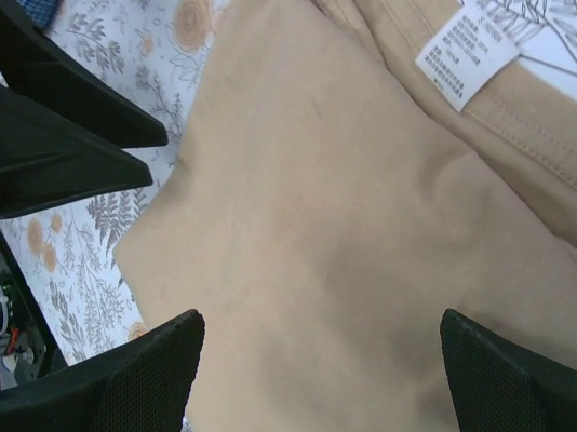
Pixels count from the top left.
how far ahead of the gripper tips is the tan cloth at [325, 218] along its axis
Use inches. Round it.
2 in
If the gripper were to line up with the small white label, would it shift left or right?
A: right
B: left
A
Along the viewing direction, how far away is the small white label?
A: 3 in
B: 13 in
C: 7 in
C
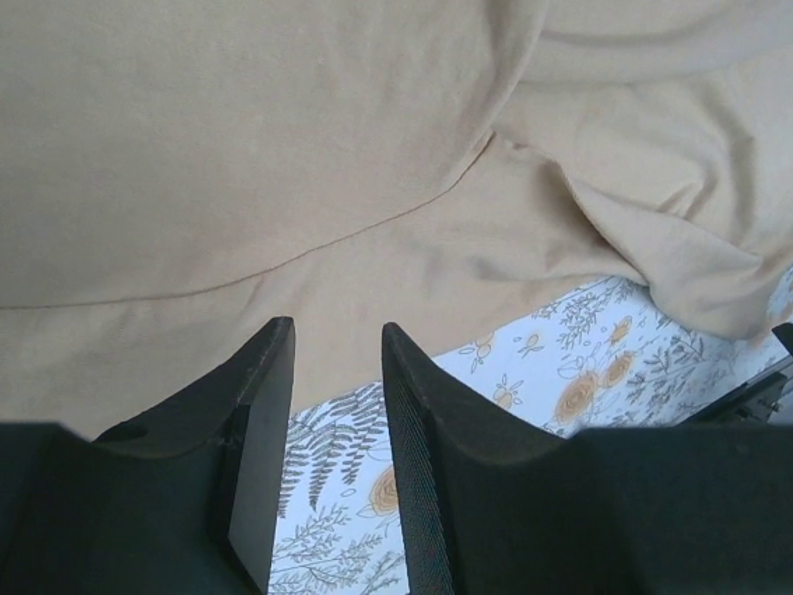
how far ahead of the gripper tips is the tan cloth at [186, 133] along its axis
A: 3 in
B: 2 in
B
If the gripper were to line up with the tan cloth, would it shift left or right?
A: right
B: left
B
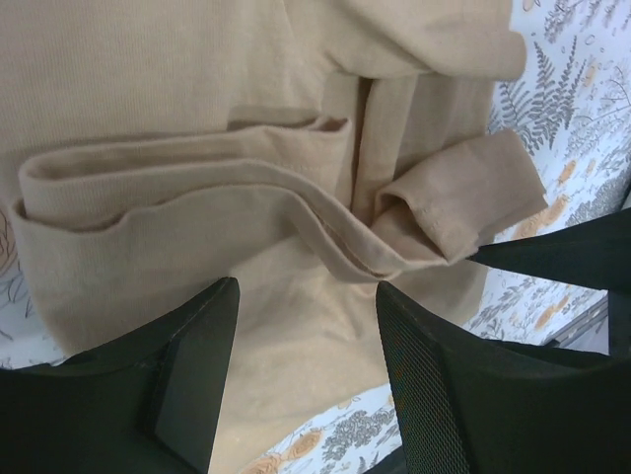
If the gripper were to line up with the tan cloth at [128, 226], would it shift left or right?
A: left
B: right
A
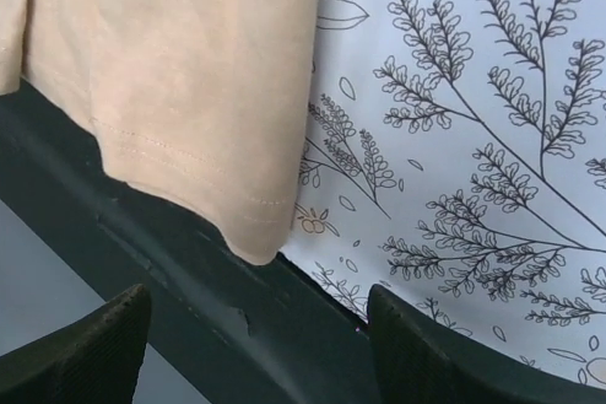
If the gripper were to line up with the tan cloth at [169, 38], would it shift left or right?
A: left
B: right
A
